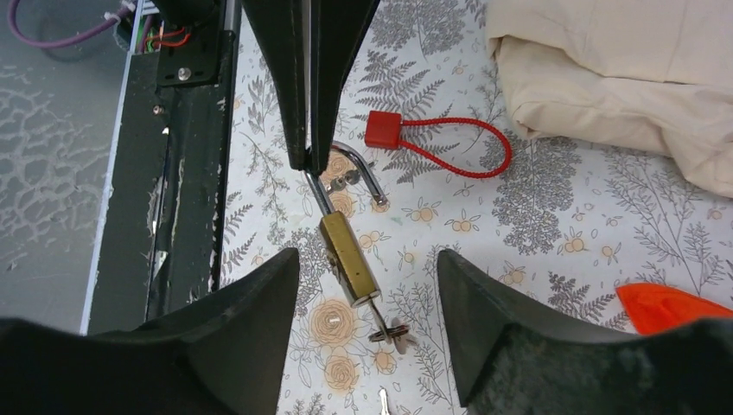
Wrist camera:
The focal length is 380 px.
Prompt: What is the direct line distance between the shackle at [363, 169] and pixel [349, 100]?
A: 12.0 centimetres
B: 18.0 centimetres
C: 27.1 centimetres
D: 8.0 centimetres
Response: D

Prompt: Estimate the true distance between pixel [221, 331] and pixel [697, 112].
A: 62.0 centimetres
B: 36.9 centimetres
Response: B

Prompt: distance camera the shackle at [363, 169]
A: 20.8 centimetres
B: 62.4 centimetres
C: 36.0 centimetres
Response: C

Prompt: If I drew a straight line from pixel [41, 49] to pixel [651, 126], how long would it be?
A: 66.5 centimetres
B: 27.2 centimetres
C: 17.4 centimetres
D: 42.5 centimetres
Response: A

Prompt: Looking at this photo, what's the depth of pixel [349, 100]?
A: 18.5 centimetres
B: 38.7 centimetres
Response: B

